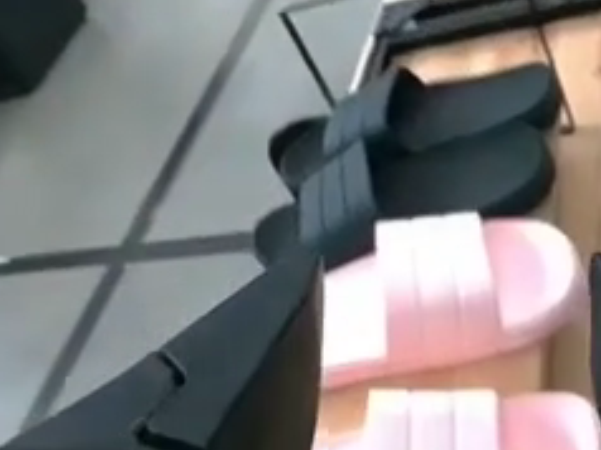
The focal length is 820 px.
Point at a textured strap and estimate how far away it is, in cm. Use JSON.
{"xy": [435, 279], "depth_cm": 50.9}
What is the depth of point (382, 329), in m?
0.527
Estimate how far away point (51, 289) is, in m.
2.431
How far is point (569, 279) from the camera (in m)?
0.501
